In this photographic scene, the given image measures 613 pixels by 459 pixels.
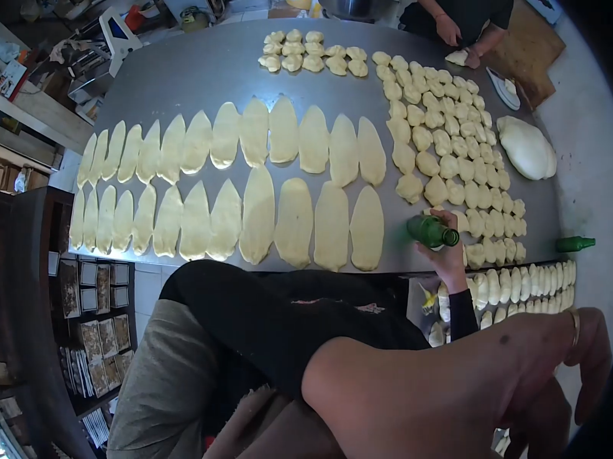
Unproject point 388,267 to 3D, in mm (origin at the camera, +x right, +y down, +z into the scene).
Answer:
(184, 84, 504)

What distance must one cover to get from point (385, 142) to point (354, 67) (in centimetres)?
24.7

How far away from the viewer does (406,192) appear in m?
0.514

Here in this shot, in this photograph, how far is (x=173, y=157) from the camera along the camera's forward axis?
516mm

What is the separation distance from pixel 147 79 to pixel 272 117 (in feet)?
1.646

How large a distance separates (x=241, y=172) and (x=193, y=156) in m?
0.138

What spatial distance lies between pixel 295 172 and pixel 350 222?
16.7 cm

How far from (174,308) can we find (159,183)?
0.450m

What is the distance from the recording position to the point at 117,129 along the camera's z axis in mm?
516

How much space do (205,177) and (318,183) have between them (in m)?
0.267

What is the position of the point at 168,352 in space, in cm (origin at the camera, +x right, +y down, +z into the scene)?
(-10.9, 10.2, 14.9)

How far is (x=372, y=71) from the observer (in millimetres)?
566

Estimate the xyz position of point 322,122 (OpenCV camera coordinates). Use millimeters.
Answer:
(45, -265, 542)

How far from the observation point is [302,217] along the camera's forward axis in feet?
1.691

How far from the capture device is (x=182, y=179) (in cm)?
51.4

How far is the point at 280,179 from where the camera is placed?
0.523 meters

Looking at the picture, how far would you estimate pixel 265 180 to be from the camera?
523mm

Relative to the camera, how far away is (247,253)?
1.620ft
